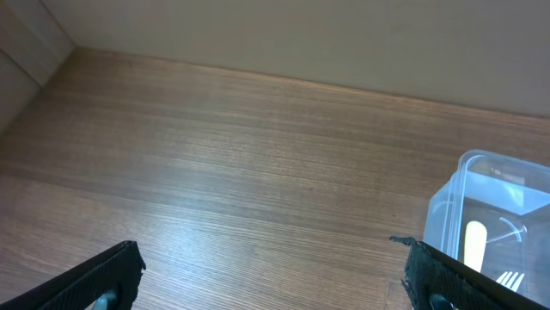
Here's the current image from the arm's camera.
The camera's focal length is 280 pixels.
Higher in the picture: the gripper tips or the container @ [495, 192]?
The container @ [495, 192]
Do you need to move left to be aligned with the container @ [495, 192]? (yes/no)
No
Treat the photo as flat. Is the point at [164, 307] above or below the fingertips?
Below
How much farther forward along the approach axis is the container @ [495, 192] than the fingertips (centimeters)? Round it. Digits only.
20
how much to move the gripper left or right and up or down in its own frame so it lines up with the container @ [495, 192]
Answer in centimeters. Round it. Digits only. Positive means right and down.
(26, 11)
